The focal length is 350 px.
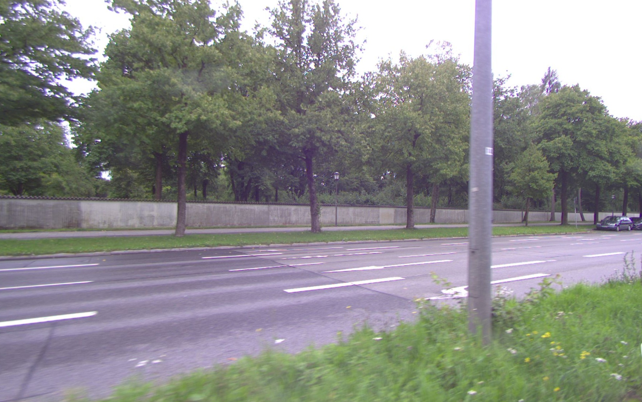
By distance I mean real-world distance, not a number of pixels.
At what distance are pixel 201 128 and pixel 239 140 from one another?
294 cm

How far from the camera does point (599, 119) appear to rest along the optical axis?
112ft

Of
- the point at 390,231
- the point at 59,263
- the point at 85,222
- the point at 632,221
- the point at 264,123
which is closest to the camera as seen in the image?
the point at 59,263

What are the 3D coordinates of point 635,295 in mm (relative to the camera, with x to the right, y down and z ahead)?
(3859, 1109, 4342)

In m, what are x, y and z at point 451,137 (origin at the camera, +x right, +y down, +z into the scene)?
(8.21, -3.82, 22.27)

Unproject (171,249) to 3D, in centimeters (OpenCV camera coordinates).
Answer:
(-586, 182, 1371)

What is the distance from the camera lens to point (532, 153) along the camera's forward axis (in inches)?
1313

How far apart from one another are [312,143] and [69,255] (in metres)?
11.7

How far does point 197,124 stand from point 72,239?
7.19 meters

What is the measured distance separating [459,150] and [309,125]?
10.7m

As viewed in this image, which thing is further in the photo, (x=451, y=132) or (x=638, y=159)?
(x=638, y=159)

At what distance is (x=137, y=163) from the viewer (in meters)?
41.4

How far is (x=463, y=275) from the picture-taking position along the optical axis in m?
7.91

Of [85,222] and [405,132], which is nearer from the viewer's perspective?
[405,132]

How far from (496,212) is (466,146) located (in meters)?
29.7

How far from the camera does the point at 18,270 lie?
8.56 meters

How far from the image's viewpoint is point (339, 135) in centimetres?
1697

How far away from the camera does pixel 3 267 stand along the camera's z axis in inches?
349

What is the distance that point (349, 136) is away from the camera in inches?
665

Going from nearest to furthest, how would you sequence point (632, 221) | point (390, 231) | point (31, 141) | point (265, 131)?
point (265, 131), point (390, 231), point (632, 221), point (31, 141)

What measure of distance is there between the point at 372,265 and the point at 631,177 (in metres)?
42.3

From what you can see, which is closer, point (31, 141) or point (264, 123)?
point (264, 123)

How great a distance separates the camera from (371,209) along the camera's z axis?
1482 inches
